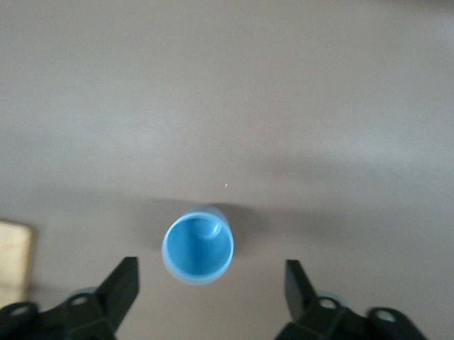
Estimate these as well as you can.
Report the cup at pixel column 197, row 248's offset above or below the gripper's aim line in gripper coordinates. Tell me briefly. Move 2.5 in down.
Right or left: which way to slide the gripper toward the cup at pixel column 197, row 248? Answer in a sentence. In this image, the cup at pixel column 197, row 248 sits on the gripper's left.
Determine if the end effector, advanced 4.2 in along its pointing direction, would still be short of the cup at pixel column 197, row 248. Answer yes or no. yes
